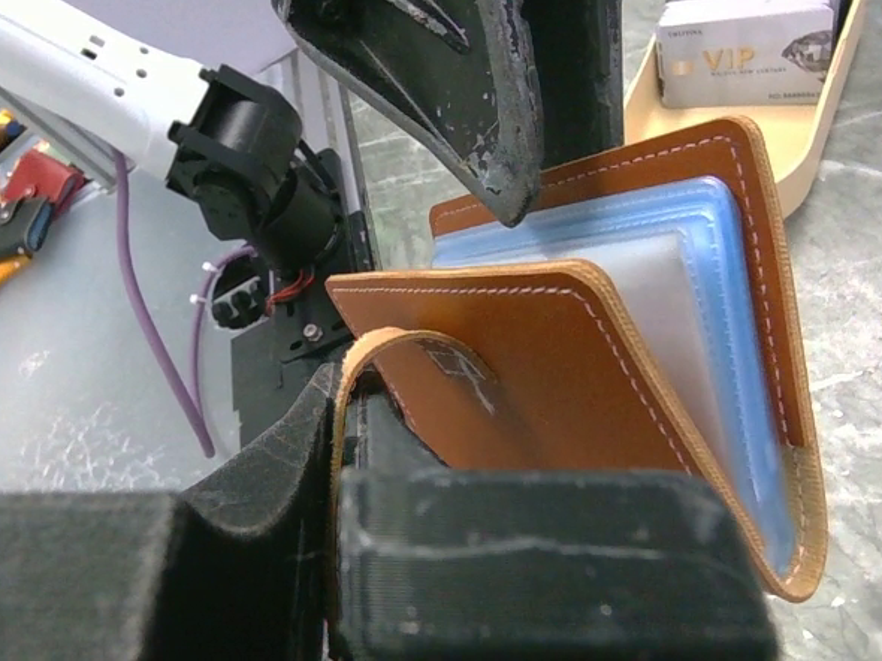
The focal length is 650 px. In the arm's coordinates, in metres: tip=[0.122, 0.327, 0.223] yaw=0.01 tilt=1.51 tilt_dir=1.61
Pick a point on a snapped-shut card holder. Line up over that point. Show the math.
Snapped-shut card holder: at (549, 373)
Where the gripper would land: (581, 582)
Offset right in the image ≈ 0.045 m (measured parallel to the ground, though from here the point appears left of the landing spot)
Offset up in the image ≈ -0.013 m (measured parallel to the ground, though from here the point appears above the landing spot)
Image right, in the arm's axes = (cos(yaw), sin(yaw)) = (cos(0.01), sin(0.01)) = (1.000, 0.010)
Image up, in the arm's axes = (-sin(yaw), cos(yaw)) = (-0.010, 1.000)
Move = offset right × image right + offset up × image up = 0.045 × (1.000, 0.010) + (-0.013) × (-0.010, 1.000) = (0.045, -0.013) m
Goal = tip + move = (0.122, 0.327) + (0.045, -0.013) = (0.167, 0.314) m
Length of the move = √(0.045² + (-0.013)²) = 0.047 m
Lined up before the move (within 0.02 m)? 0.047 ≥ 0.02, so no
